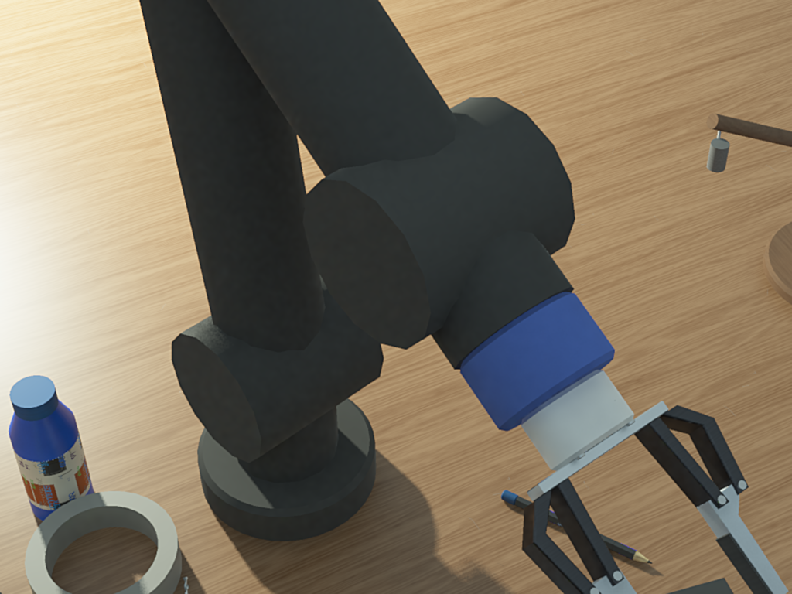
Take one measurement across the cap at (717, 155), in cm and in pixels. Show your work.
Actual size ≈ 2.5 cm
Endpoints: (714, 172), (721, 138)
Size in the image = √((721 - 714)² + (172 - 138)²) = 35 px
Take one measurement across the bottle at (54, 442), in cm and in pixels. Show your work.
Actual size ≈ 4.4 cm
Endpoints: (15, 454), (79, 435)
Size in the image = √((79 - 15)² + (454 - 435)²) = 67 px
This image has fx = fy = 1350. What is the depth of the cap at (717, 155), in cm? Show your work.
Distance from the camera = focal length × actual size / size in the image = 1350 × 2.5 / 35 = 96.4 cm
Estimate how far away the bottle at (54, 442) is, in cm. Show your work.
Distance from the camera = focal length × actual size / size in the image = 1350 × 4.4 / 67 = 88.7 cm
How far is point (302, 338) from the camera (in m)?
0.859
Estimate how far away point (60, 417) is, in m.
0.908
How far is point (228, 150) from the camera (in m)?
0.766
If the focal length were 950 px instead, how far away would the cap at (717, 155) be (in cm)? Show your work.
Distance from the camera = focal length × actual size / size in the image = 950 × 2.5 / 35 = 67.9 cm
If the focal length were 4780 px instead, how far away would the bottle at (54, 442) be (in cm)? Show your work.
Distance from the camera = focal length × actual size / size in the image = 4780 × 4.4 / 67 = 313.9 cm
